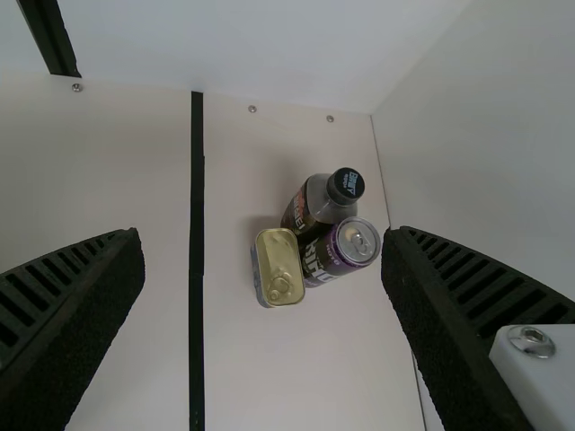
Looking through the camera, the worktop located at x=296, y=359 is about 46.5 cm away.
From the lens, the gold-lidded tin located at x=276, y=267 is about 45.0 cm away.
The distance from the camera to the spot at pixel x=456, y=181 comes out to 45.8 cm.
